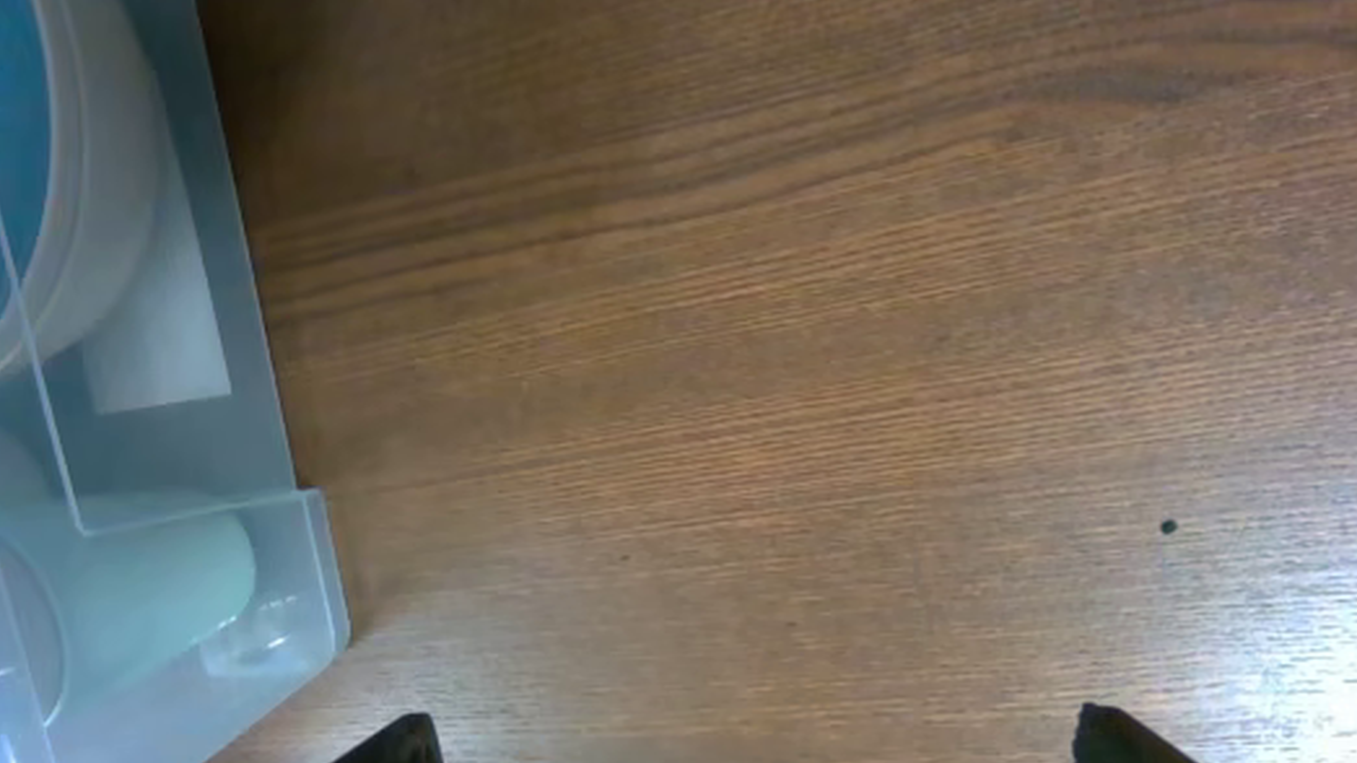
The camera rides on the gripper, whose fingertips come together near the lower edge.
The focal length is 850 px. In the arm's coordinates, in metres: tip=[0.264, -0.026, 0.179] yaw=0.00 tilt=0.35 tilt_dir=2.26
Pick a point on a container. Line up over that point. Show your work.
Container: pixel (133, 613)
Going straight down, the gripper lands at: (873, 470)
Error right in the picture ≈ -0.224 m
Error up in the picture ≈ -0.045 m
Picture right, in the arm's axes = (cos(yaw), sin(yaw)) = (cos(0.00), sin(0.00)) = (1.000, 0.000)
Picture up, in the arm's axes = (-sin(yaw), cos(yaw)) = (0.000, 1.000)
Move = error right × picture right + error up × picture up = -0.224 × (1.000, 0.000) + (-0.045) × (0.000, 1.000) = (-0.224, -0.045) m
New position = tip + move = (0.264, -0.026) + (-0.224, -0.045) = (0.040, -0.071) m
Length of the move = √((-0.224)² + (-0.045)²) = 0.228 m
Lined up before the move (within 0.02 m)? 0.228 ≥ 0.02, so no
